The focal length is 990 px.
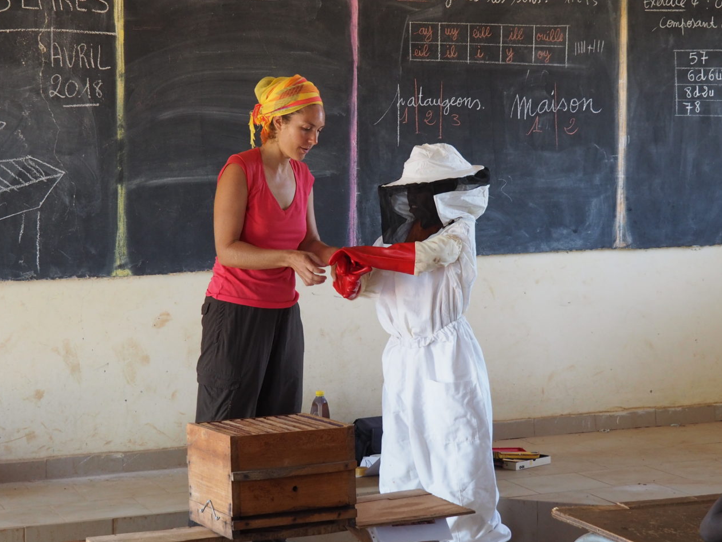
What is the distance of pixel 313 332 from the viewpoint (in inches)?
186

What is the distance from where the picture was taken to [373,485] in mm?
4222

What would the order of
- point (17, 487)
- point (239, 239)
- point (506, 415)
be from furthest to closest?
1. point (506, 415)
2. point (17, 487)
3. point (239, 239)

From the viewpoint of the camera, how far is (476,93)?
16.1 ft

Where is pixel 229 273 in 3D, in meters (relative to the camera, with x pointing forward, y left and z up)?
(3.11, 0.41, -0.01)

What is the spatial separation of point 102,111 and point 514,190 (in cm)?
205

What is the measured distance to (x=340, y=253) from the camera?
130 inches

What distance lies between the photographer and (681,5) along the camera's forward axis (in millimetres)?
5213

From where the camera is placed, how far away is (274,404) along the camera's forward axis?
10.5ft

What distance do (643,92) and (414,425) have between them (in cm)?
259

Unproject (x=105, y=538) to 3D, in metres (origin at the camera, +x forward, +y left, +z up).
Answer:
(2.58, 0.67, -0.70)

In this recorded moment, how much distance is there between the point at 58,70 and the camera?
419 cm

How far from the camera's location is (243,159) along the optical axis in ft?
10.1

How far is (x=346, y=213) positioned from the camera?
15.5 feet

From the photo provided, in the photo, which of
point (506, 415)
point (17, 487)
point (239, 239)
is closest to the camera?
point (239, 239)

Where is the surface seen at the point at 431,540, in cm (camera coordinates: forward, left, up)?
(288, -20, -78)

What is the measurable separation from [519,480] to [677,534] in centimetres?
255

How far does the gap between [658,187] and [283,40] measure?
2.14 meters

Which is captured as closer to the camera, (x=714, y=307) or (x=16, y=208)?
(x=16, y=208)

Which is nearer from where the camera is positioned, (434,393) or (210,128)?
(434,393)

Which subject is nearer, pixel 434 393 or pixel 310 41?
pixel 434 393

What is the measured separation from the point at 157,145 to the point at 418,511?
88.2 inches

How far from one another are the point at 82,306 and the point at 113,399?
441 millimetres
